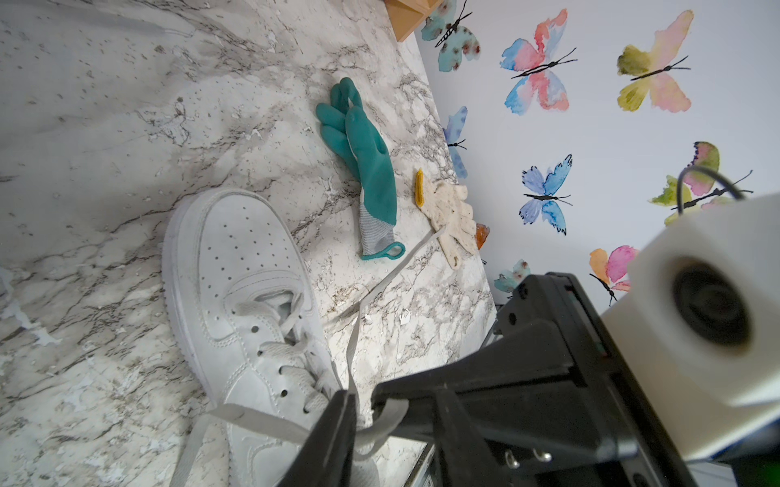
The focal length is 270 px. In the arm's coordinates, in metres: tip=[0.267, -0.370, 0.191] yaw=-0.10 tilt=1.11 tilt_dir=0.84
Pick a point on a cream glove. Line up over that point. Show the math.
Cream glove: at (451, 216)
Going straight down, the gripper lands at: (263, 384)
Gap right in the picture: about 0.343 m
Gap up in the picture: about 0.239 m
Picture right, in the arm's axes = (cos(yaw), sin(yaw)) = (cos(-0.10), sin(-0.10)) = (0.995, -0.100)
Picture up, in the arm's axes = (-sin(yaw), cos(yaw)) = (0.100, 0.995)
Move = gap right * picture right + gap up * picture up = 0.343 * (0.995, -0.100) + 0.239 * (0.100, 0.995) = (0.365, 0.204) m
Target = tip + move = (0.267, -0.370) + (0.365, 0.204) = (0.632, -0.166) m
Length of the move = sqrt(0.365^2 + 0.204^2) = 0.418 m
Lined up to begin with (within 0.02 m)? 0.418 >= 0.02, so no
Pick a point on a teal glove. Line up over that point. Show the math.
Teal glove: at (368, 168)
Going straight down, the gripper lands at: (263, 384)
Gap right in the picture: about 0.105 m
Gap up in the picture: about 0.205 m
Picture right, in the arm's axes = (cos(yaw), sin(yaw)) = (cos(-0.10), sin(-0.10)) = (0.995, -0.100)
Picture up, in the arm's axes = (-sin(yaw), cos(yaw)) = (0.100, 0.995)
Move = gap right * picture right + gap up * picture up = 0.105 * (0.995, -0.100) + 0.205 * (0.100, 0.995) = (0.125, 0.193) m
Target = tip + move = (0.267, -0.370) + (0.125, 0.193) = (0.392, -0.177) m
Length of the move = sqrt(0.125^2 + 0.193^2) = 0.230 m
Lined up to begin with (within 0.02 m)? 0.230 >= 0.02, so no
